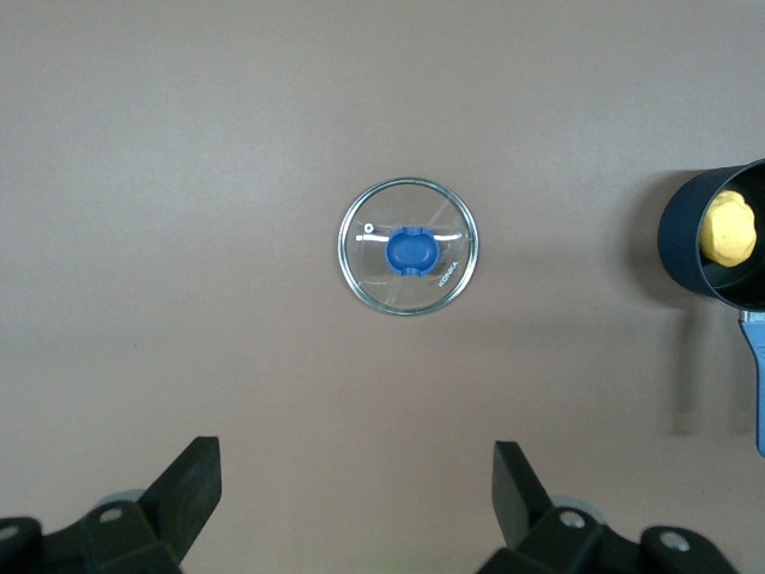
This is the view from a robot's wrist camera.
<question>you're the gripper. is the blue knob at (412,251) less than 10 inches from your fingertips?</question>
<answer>No.</answer>
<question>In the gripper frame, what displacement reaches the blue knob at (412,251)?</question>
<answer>Right by 1.6 inches, then up by 3.0 inches, then forward by 14.6 inches.</answer>
